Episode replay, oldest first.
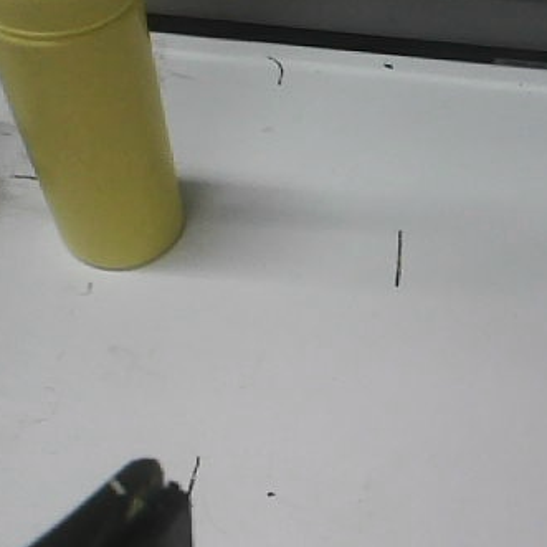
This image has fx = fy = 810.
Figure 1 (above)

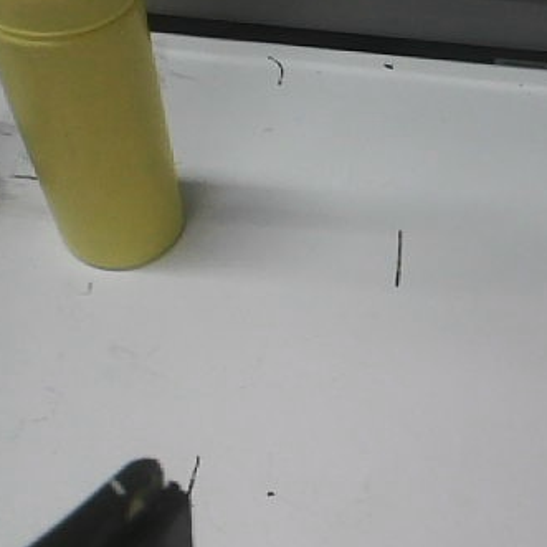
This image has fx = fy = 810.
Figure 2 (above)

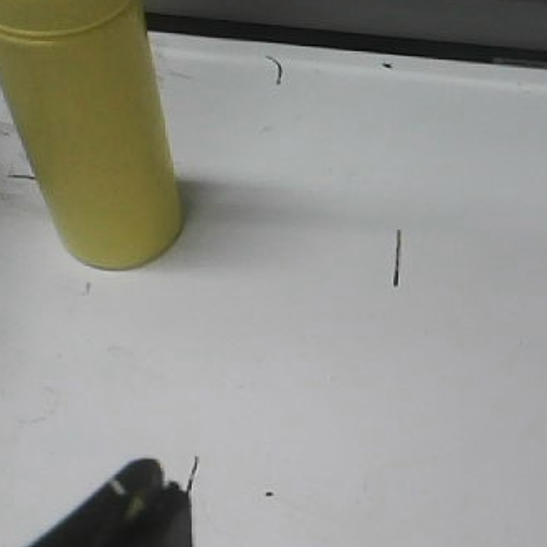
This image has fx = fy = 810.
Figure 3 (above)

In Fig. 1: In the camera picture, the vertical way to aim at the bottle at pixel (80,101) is up.
